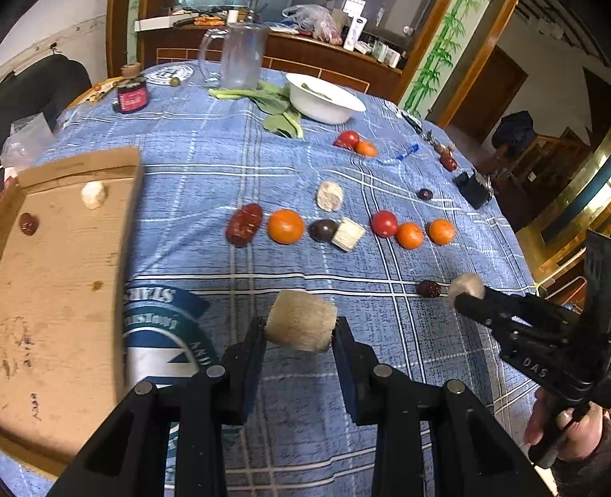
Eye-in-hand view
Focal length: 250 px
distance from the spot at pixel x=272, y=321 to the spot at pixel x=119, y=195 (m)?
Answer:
0.226m.
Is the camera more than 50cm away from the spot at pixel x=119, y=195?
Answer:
Nope.
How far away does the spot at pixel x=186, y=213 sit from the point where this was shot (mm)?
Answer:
218mm.
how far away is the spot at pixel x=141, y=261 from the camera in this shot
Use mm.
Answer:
175mm.
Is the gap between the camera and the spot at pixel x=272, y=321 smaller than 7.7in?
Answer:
Yep.
